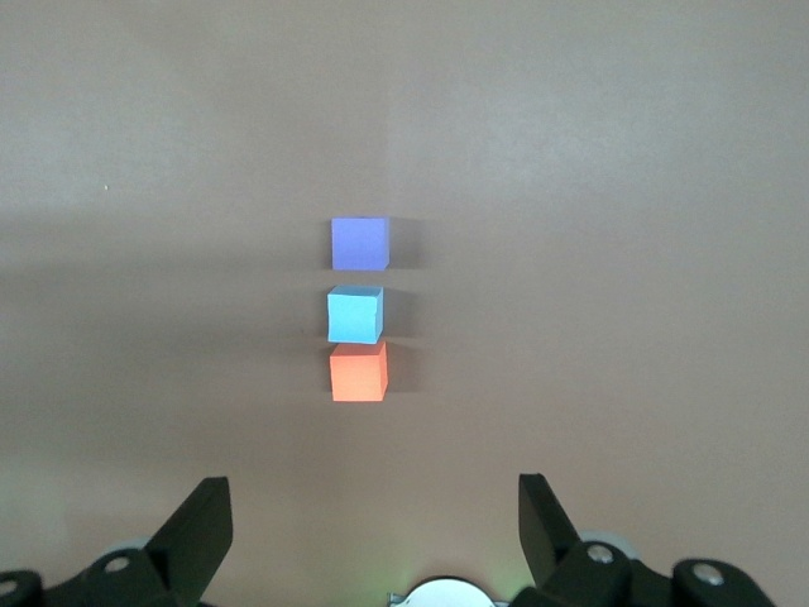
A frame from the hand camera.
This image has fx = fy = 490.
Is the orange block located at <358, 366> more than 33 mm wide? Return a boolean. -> True
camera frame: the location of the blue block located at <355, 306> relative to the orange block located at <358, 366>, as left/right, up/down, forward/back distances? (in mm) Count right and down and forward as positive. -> [-1, -73, -16]
